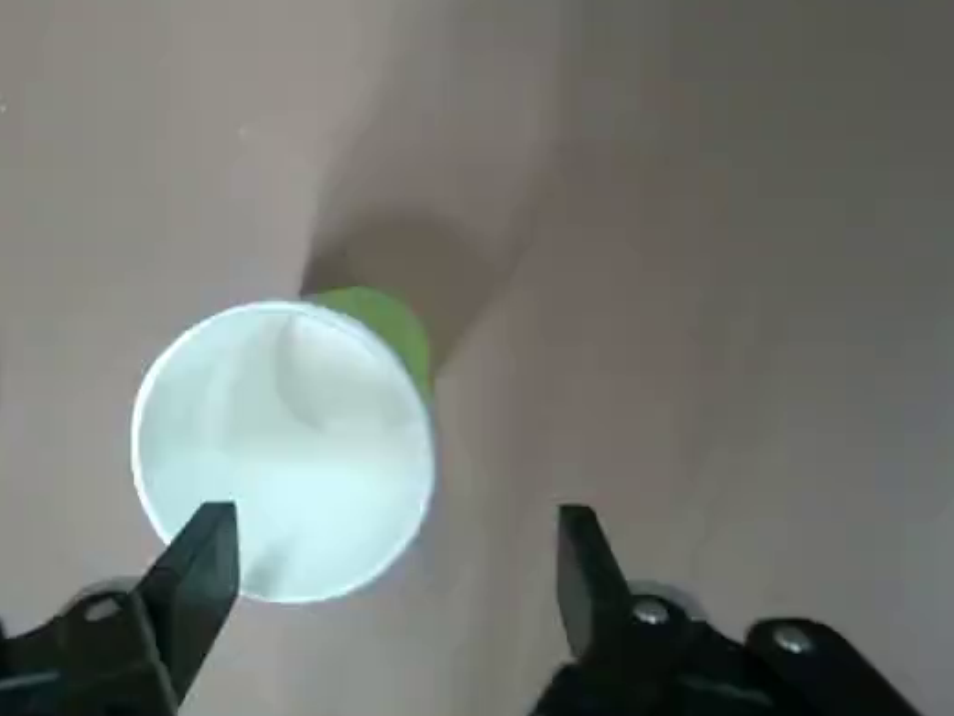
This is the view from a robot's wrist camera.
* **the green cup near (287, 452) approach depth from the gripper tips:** 0.073 m
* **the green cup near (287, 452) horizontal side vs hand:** Left
